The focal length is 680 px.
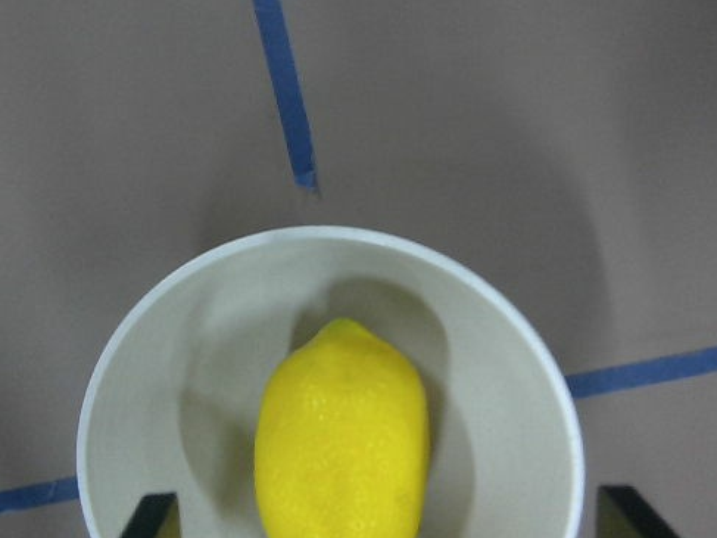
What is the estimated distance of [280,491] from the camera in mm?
218

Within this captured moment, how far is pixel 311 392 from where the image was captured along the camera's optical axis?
0.218 m

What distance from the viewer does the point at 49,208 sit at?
265 mm

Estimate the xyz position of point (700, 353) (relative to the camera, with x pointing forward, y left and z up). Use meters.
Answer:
(0.261, -0.128, -0.031)

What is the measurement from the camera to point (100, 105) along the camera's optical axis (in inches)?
10.11

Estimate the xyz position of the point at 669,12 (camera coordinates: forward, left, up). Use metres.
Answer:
(0.240, -0.108, 0.089)

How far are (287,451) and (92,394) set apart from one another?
0.205ft

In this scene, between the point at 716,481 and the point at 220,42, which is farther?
the point at 716,481

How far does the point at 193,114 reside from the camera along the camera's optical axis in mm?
255

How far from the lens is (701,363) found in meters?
0.262

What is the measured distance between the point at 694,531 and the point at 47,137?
0.295 meters

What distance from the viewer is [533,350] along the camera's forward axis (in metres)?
0.213

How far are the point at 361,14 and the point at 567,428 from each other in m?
0.156

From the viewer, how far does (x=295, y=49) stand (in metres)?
0.249

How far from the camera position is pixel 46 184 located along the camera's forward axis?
264 mm

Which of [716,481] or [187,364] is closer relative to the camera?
[187,364]

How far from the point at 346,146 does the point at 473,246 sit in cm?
6.0

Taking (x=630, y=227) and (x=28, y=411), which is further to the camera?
(x=28, y=411)

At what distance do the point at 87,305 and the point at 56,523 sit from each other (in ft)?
0.324

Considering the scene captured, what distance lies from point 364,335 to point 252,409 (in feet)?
0.225

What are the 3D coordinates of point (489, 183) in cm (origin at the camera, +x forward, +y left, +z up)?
(25.4, -4.8, 3.2)
